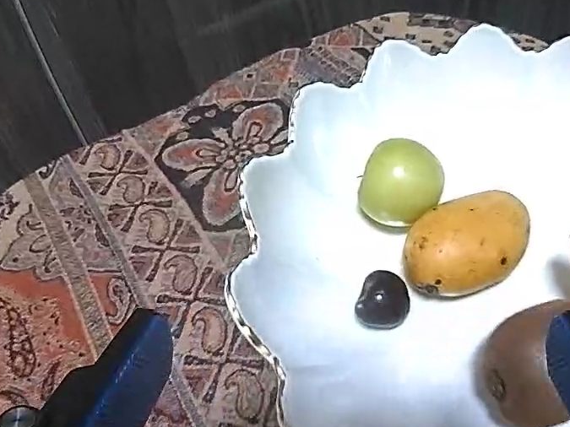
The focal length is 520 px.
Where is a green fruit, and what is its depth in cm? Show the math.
Pixel: (401, 183)
Edges: (384, 227), (418, 143)
Apparent size = sqrt((418 - 384)^2 + (227 - 143)^2) = 91 px
Actual size: about 4.8 cm
Distance = focal length * actual size / apparent size = 520 * 4.8 / 91 = 27.4 cm
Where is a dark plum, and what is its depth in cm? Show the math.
Pixel: (382, 299)
Edges: (374, 329), (394, 273)
Apparent size = sqrt((394 - 374)^2 + (329 - 273)^2) = 59 px
Actual size: about 2.9 cm
Distance = focal length * actual size / apparent size = 520 * 2.9 / 59 = 25.6 cm
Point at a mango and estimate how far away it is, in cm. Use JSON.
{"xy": [467, 244], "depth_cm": 24.2}
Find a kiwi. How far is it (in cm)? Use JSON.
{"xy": [522, 381], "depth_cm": 19.0}
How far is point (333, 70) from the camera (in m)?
0.389
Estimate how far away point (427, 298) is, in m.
0.261
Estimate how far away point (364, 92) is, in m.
0.295
